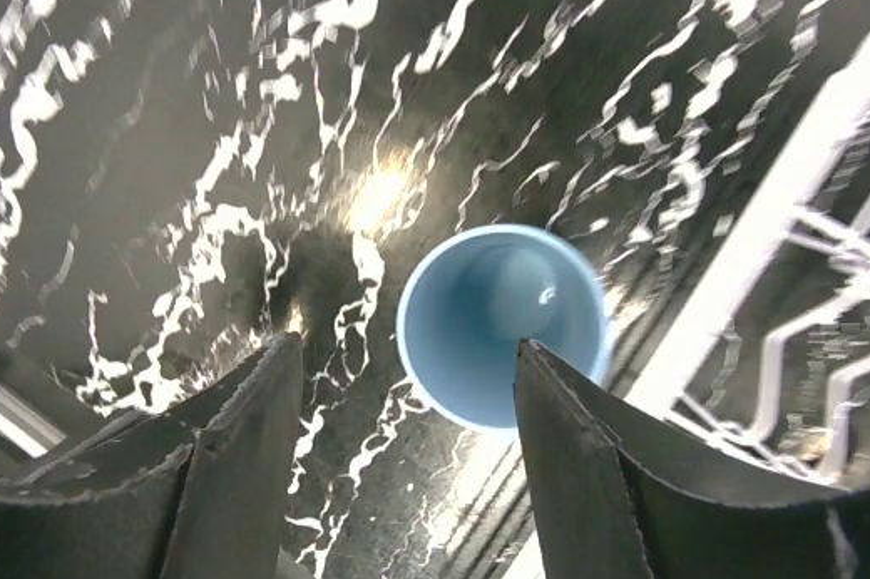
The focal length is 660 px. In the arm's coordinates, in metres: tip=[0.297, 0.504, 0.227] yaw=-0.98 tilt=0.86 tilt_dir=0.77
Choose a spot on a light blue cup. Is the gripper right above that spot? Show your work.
Light blue cup: at (496, 286)
Spot straight below the gripper: (485, 295)
Error right in the picture ≈ 0.006 m
Error up in the picture ≈ 0.005 m
Picture right, in the arm's axes = (cos(yaw), sin(yaw)) = (cos(-0.98), sin(-0.98)) = (0.557, -0.830)
Picture up, in the arm's axes = (-sin(yaw), cos(yaw)) = (0.830, 0.557)
Move = error right × picture right + error up × picture up = 0.006 × (0.557, -0.830) + 0.005 × (0.830, 0.557) = (0.007, -0.002) m
Target = tip + move = (0.297, 0.504) + (0.007, -0.002) = (0.304, 0.502) m
Distance to move = √(0.007² + (-0.002)²) = 0.007 m
Lined up (within 0.02 m)? 0.007 < 0.02, so yes
